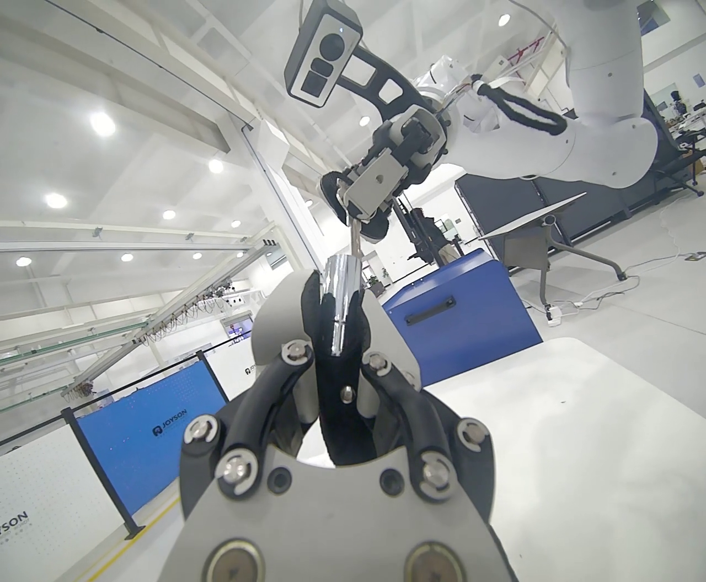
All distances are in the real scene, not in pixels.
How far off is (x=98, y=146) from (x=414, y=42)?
464.2cm

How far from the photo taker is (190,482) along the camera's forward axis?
60 millimetres

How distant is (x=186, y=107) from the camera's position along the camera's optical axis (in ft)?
11.419

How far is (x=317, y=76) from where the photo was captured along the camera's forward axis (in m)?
0.199

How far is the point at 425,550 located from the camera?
4.7 centimetres

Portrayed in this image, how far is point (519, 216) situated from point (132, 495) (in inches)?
202.91

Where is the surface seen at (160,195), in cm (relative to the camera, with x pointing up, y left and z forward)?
(162.9, 289.9, 418.9)

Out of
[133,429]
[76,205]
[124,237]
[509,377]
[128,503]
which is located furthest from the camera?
[124,237]

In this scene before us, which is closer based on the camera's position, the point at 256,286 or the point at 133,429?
the point at 133,429

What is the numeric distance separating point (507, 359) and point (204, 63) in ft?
13.753

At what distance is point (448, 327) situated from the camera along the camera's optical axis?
687 millimetres

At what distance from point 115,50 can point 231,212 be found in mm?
3363

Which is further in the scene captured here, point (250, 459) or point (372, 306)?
point (372, 306)

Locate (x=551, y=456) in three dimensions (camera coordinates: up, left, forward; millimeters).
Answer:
(-200, -265, 309)

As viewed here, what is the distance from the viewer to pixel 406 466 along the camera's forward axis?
62 millimetres

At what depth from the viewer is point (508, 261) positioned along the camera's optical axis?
8.815 feet

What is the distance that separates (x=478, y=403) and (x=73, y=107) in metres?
4.121

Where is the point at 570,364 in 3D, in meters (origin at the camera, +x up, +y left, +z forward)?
(-0.123, -0.416, 0.451)

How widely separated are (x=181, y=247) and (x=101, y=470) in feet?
13.027

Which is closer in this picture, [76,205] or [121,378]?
[76,205]

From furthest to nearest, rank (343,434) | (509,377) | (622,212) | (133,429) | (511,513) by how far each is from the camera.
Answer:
(622,212) > (133,429) > (509,377) > (511,513) > (343,434)

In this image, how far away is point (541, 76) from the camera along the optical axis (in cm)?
537.4

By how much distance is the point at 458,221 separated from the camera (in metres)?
5.551
